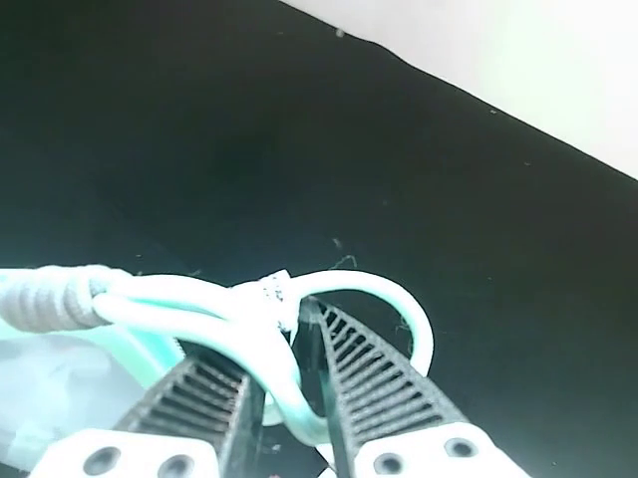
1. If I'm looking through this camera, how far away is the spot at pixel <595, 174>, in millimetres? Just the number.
403
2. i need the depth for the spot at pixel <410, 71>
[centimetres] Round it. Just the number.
48
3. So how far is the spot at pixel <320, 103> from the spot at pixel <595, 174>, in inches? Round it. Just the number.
10
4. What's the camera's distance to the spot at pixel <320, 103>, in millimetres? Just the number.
465
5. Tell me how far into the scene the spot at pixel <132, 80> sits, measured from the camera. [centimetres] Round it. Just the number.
50
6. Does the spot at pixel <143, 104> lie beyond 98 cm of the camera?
No.
